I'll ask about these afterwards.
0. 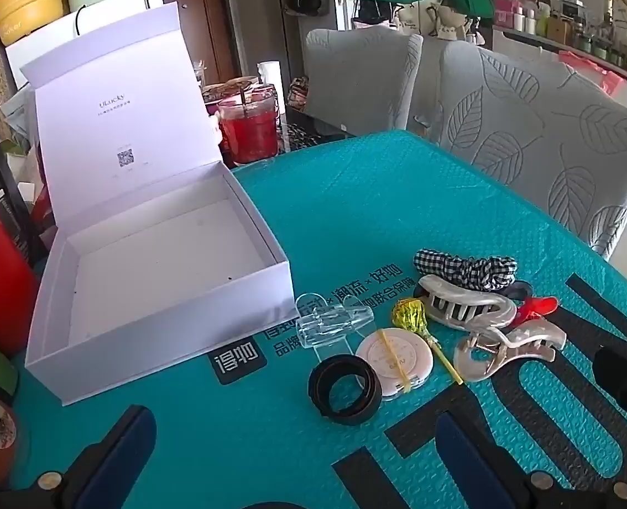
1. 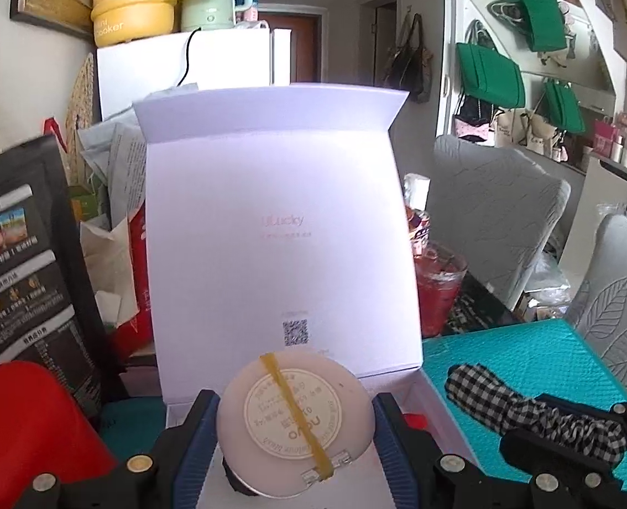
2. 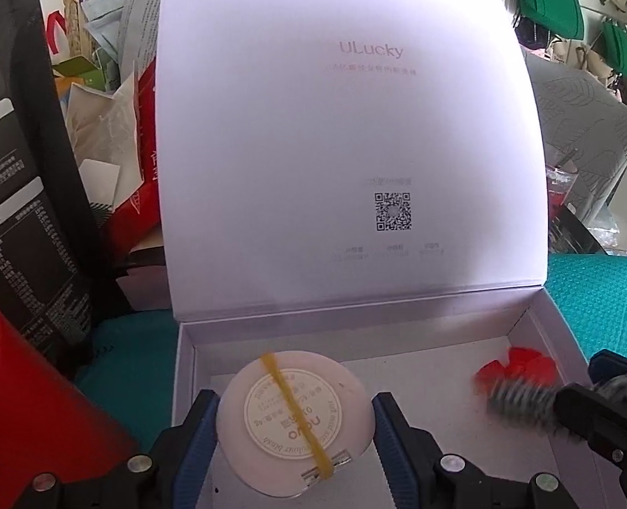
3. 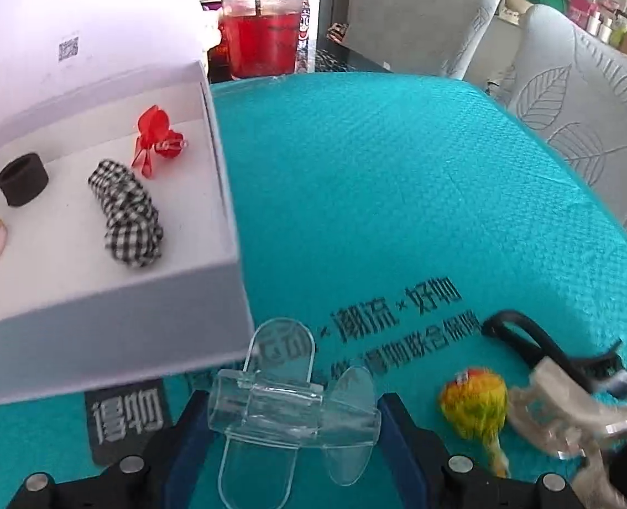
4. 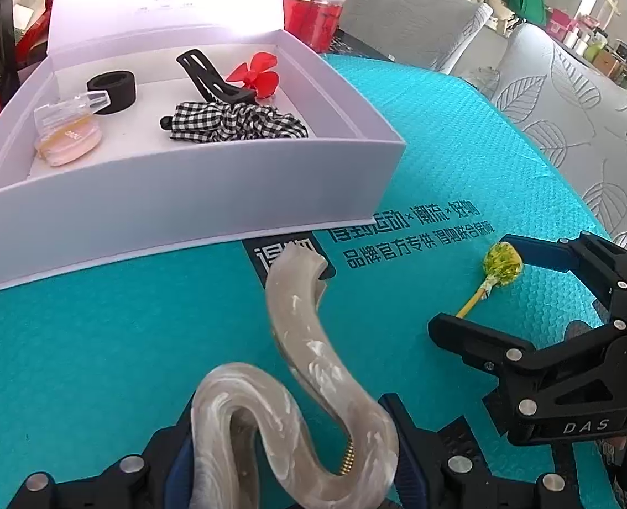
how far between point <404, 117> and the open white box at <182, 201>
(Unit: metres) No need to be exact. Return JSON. {"result_m": 0.26}
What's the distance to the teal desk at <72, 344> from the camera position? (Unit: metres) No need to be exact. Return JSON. {"result_m": 0.11}
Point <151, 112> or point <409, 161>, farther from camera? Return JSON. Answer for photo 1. {"result": "point <409, 161>"}
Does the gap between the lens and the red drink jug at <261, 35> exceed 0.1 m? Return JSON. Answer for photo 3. {"result": true}
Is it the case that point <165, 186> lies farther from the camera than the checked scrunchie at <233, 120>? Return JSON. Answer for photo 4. {"result": false}
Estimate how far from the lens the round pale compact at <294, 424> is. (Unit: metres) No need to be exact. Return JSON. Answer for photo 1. {"result_m": 0.10}
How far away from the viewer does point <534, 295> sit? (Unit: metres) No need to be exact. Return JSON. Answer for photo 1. {"result_m": 1.38}
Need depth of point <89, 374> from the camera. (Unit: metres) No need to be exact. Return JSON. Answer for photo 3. {"result_m": 0.11}
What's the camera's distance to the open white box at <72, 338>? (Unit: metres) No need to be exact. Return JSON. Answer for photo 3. {"result_m": 0.09}
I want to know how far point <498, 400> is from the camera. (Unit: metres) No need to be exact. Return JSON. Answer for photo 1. {"result_m": 0.12}
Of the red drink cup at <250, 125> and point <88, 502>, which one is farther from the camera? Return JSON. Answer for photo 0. {"result": "red drink cup at <250, 125>"}
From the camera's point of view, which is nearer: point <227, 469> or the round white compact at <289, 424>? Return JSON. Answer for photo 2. {"result": "round white compact at <289, 424>"}
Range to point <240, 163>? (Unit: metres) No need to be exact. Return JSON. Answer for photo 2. {"result_m": 0.15}
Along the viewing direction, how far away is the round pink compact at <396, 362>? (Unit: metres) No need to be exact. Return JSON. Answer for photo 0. {"result_m": 0.21}
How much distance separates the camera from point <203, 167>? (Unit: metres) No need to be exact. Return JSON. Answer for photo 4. {"result_m": 0.13}
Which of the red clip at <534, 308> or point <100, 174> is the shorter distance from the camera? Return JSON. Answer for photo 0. {"result": "red clip at <534, 308>"}
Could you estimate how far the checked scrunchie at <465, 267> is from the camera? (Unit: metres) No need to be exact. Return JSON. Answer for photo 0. {"result_m": 0.25}
